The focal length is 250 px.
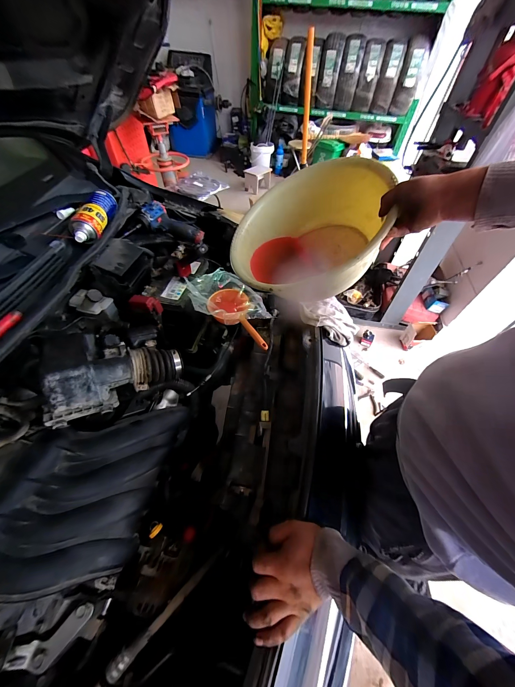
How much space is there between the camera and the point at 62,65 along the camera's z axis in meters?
0.506

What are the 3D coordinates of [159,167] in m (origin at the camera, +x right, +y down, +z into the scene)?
(-0.744, -1.338, 1.899)

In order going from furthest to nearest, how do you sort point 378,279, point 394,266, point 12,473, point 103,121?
1. point 394,266
2. point 378,279
3. point 103,121
4. point 12,473

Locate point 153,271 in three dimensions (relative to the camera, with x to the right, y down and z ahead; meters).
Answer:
(-0.316, -0.218, 0.763)

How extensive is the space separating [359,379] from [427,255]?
779mm

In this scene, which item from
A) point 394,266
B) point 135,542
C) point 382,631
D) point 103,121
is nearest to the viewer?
point 382,631

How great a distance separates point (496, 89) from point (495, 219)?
49.64 inches

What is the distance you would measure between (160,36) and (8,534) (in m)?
1.049

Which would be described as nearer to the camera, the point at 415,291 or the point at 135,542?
the point at 135,542

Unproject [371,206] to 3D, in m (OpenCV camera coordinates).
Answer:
(0.258, -0.310, 0.569)

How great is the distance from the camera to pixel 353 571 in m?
0.315

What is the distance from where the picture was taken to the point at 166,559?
515 mm

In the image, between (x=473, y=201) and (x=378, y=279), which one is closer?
(x=473, y=201)

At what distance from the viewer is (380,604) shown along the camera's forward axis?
11.03 inches

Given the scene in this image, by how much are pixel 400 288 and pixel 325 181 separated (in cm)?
116.6

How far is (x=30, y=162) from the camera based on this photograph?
2.634 feet

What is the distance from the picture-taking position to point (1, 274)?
0.540 metres

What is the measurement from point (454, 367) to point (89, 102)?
97.5cm

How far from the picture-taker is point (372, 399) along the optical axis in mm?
1411

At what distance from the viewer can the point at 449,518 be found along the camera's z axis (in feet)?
0.936

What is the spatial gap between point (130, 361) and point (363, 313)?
1.593 metres

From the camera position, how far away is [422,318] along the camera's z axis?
66.08 inches

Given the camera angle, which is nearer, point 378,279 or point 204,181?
point 378,279
